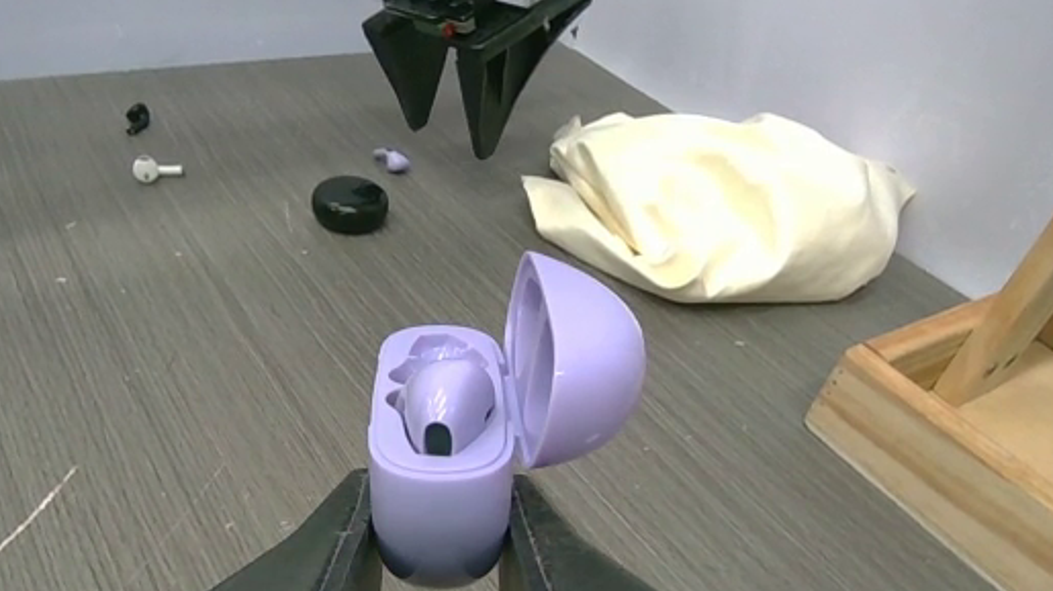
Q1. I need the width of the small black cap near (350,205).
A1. 0.046 m

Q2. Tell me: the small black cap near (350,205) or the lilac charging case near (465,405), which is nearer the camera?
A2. the lilac charging case

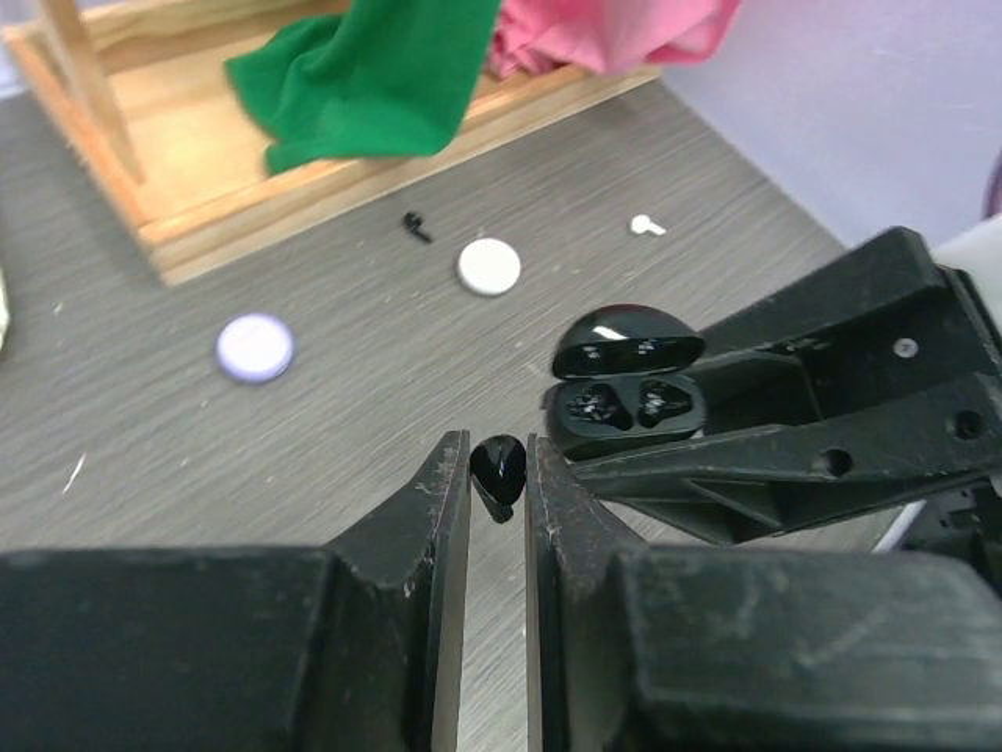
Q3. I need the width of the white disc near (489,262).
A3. 0.051 m

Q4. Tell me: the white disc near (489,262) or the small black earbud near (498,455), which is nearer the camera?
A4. the small black earbud

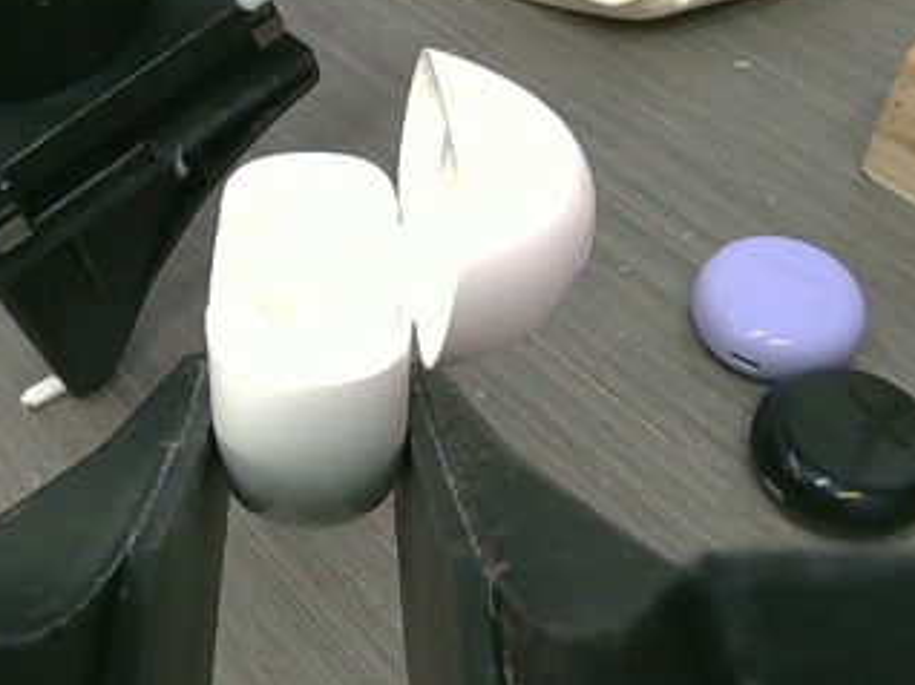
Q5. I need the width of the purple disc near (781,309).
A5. 0.048 m

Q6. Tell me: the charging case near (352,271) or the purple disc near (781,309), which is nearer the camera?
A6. the charging case

